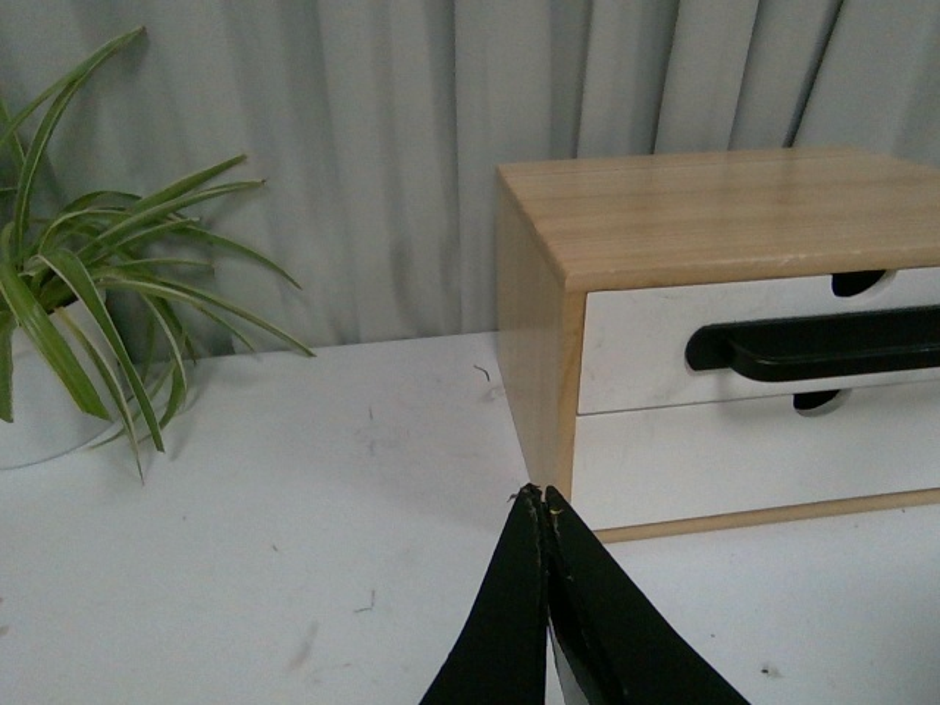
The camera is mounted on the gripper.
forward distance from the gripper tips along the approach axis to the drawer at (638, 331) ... 8.3 in.
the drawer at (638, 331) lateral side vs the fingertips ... Right.
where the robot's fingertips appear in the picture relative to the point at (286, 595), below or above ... Above.
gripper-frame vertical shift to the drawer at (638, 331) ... Down by 3.1 in.
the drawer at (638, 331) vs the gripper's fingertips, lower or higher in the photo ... Higher.
